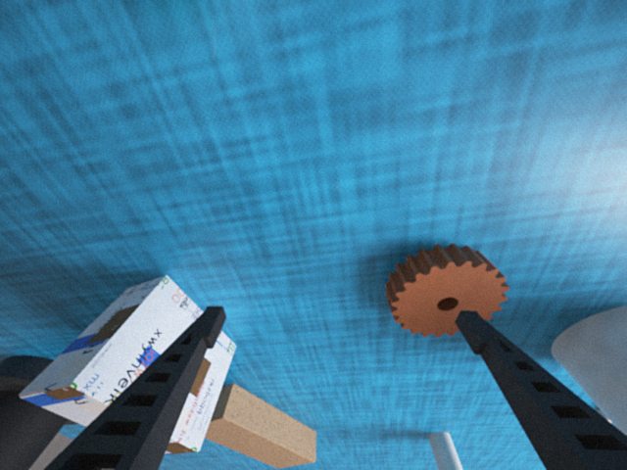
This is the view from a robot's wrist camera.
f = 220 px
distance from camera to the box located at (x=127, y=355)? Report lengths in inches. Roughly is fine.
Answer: 4
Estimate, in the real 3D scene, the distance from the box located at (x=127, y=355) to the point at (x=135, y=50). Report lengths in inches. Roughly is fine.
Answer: 5
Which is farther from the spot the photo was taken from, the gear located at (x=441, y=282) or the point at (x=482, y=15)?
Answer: gear located at (x=441, y=282)
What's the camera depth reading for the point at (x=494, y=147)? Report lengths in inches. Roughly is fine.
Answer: 4
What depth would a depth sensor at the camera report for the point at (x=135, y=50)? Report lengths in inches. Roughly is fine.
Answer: 3
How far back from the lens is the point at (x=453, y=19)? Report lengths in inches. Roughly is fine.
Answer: 3
